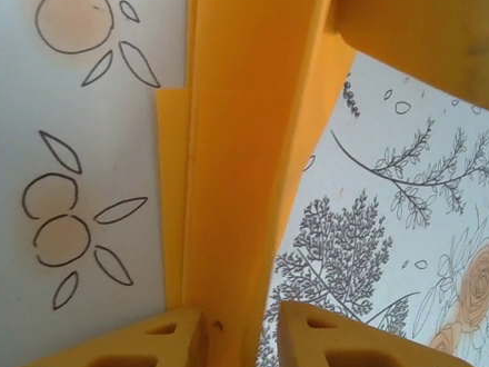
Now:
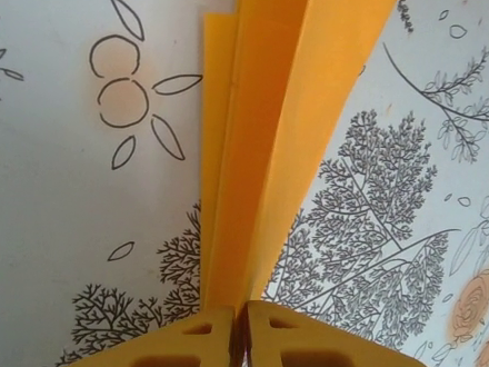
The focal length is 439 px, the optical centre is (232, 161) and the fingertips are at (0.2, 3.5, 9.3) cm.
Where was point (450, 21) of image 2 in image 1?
[395, 99]
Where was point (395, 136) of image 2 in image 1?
[349, 217]
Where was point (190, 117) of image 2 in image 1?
[137, 241]
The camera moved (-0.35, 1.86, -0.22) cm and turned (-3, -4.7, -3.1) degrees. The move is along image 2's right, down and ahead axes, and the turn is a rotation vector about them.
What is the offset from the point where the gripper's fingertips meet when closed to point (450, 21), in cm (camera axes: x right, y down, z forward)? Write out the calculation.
In image 1: (395, 99)
Lens distortion: small
Without the rotation = (395, 99) rotated by (3, 4.7, 3.1) degrees = (443, 83)
Parallax in y = 83 − 21 = 62 px
Pixels from centre = 83 − 161 = -78 px
Depth = (focal length × move down − pixels from centre × move ahead) / parallax = (439 × 1.86 − (-78) × (-0.22)) / 62 = (816.54 − 17.16) / 62 = 799.38 / 62 = 12.9 cm
Right of the camera = (x − centre x) × depth / focal length = (450 − 232) × 12.9 / 439 = 6.4 cm
Down from the camera = (y − centre y) × depth / focal length = (21 − 161) × 12.9 / 439 = -4.1 cm
Offset = (right, down, depth) − fingertips = (6.4, -4.1, 12.9) − (0.2, 3.5, 9.3) = (6.2, -7.6, 3.6) cm
Between the fingers? no
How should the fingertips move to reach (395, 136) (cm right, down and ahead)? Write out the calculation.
In image 1: (349, 217)
Lens distortion: small
Without the rotation = (349, 217) rotated by (3, 4.7, 3.1) degrees = (385, 202)
Parallax in y = 202 − 136 = 66 px
Pixels from centre = 202 − 161 = 41 px
Depth = (focal length × move down − pixels from centre × move ahead) / parallax = (439 × 1.86 − 41 × (-0.22)) / 66 = (816.54 − (-9.02)) / 66 = 825.56 / 66 = 12.5 cm
Right of the camera = (x − centre x) × depth / focal length = (395 − 232) × 12.5 / 439 = 4.6 cm
Down from the camera = (y − centre y) × depth / focal length = (136 − 161) × 12.5 / 439 = -0.7 cm
Offset = (right, down, depth) − fingertips = (4.6, -0.7, 12.5) − (0.2, 3.5, 9.3) = (4.4, -4.2, 3.2) cm
Between the fingers? no
